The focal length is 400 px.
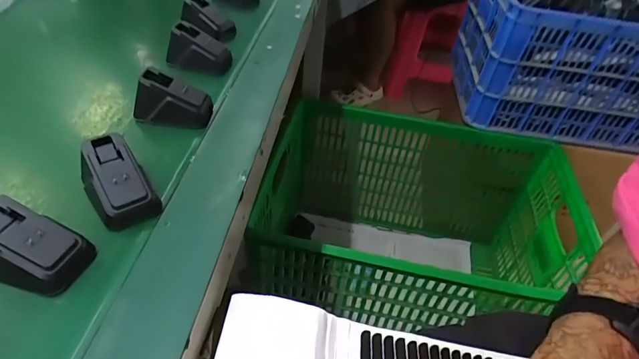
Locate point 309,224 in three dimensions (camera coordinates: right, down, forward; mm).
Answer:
(-31, 135, 1201)

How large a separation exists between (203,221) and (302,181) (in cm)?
85.7

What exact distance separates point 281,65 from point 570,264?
27.60 inches

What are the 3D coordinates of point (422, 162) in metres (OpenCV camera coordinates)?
(0.271, -0.045, 1.065)

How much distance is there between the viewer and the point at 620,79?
2.848 feet

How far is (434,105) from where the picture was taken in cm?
162.0

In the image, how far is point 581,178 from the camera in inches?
41.48

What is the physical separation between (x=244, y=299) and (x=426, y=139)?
32.13 inches

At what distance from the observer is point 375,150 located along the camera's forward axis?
3.551ft

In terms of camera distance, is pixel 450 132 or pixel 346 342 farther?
pixel 450 132

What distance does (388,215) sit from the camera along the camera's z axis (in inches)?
48.43

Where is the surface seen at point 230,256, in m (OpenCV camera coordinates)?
(-0.069, 0.061, 0.316)

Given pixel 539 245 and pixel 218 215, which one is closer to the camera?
pixel 218 215

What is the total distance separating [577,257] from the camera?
2.634 feet

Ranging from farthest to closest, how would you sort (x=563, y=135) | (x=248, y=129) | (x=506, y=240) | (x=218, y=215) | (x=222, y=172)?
(x=506, y=240)
(x=563, y=135)
(x=248, y=129)
(x=222, y=172)
(x=218, y=215)

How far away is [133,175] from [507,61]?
32.67 inches

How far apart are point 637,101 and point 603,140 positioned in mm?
110

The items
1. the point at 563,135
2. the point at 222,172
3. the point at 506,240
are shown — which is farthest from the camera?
the point at 506,240

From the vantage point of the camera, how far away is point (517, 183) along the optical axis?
1073mm

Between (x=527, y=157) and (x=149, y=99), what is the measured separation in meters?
0.936

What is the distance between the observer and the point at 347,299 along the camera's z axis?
0.813 m

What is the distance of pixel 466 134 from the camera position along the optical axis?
983mm

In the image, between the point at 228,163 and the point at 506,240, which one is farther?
the point at 506,240
